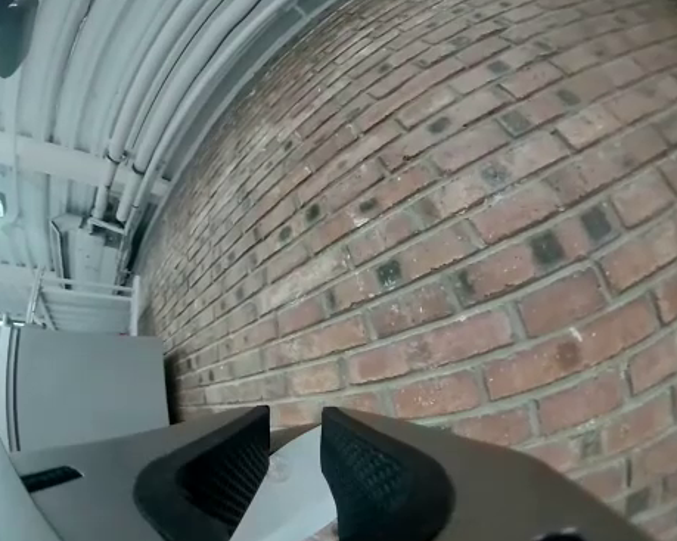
Depth to the point at [459, 118], please. Answer: ~31.0 centimeters.
How far back from the lens is the point at [192, 323]? Answer: ~63.1 centimeters.
Less than 30 centimeters between the lens and the point at [254, 308]? Write 1 for yes and 0 for no. Answer: 0
Give me the direct distance from the point at [140, 462] to the point at [459, 118]. Answer: ~47.4 centimeters.
Along the viewing direction, how far away is the point at [140, 462]? Answer: ~3.3 centimeters.
Of the point at [171, 213] and the point at [497, 199], which one is farther from the camera? Answer: The point at [171, 213].
Say the depth of the point at [472, 193]. Answer: ~28.5 centimeters.
